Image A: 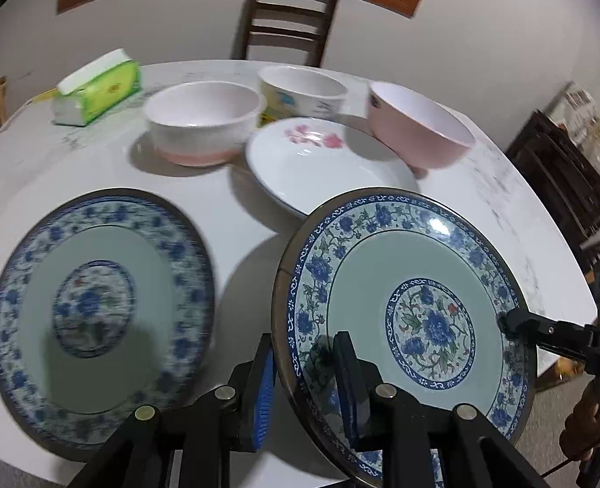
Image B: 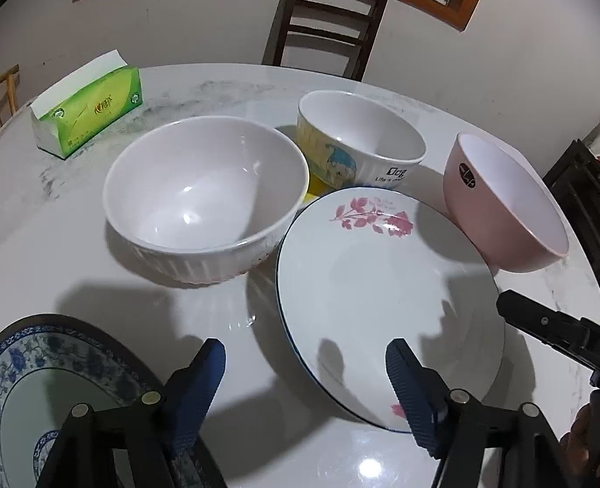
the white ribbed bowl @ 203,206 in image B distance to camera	199 mm
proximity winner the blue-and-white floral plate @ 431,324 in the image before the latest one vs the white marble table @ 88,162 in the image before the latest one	the blue-and-white floral plate
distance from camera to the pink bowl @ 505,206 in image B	152 mm
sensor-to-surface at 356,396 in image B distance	127 mm
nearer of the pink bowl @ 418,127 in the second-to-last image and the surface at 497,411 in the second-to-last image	the surface at 497,411 in the second-to-last image
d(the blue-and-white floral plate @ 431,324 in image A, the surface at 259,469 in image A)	136 mm
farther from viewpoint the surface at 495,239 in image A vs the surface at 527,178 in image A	the surface at 527,178 in image A
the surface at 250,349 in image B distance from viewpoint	146 mm
